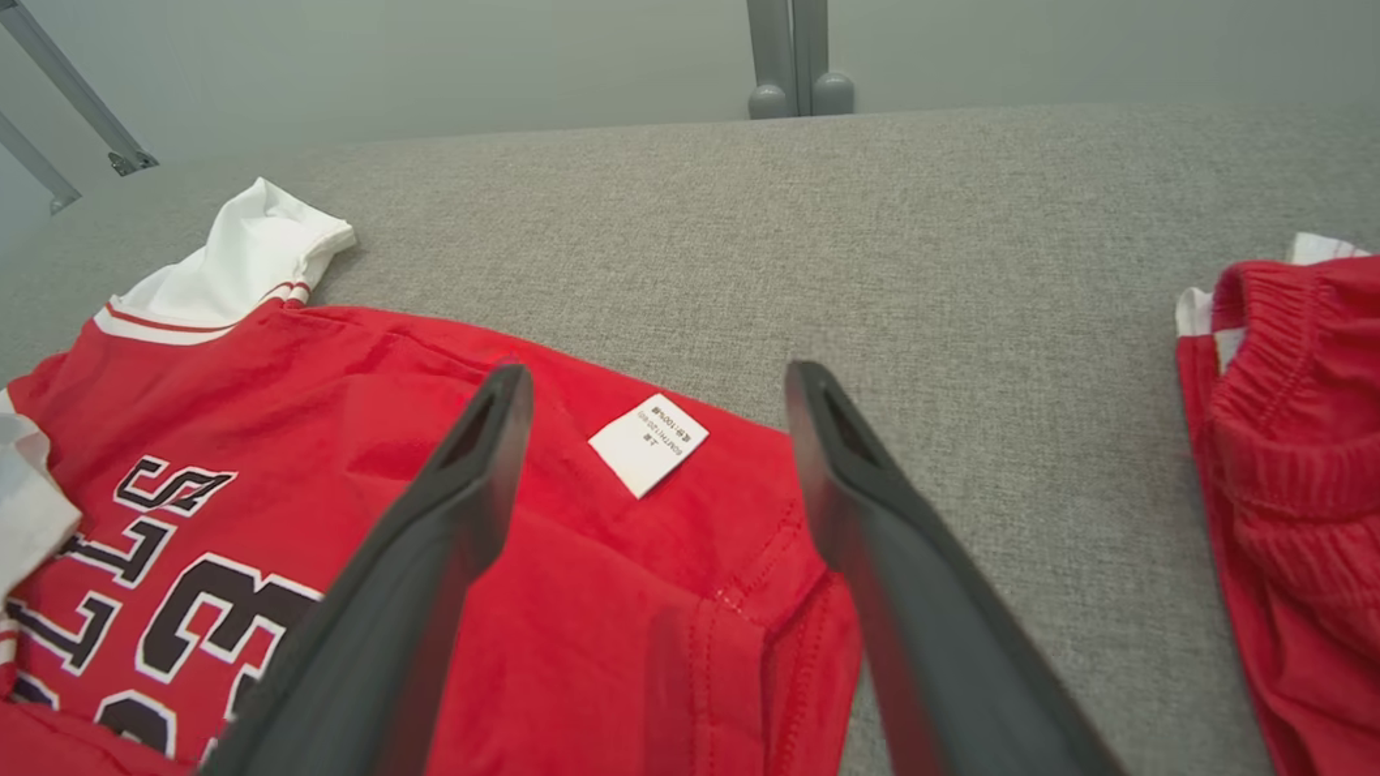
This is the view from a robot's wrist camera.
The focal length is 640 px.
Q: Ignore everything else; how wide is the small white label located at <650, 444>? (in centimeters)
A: ~2.9 centimeters
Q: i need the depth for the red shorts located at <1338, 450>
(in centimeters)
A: ~13.1 centimeters
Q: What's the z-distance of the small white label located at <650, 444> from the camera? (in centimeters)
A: ~19.8 centimeters
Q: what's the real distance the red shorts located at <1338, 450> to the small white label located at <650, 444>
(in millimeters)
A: ~163 millimeters
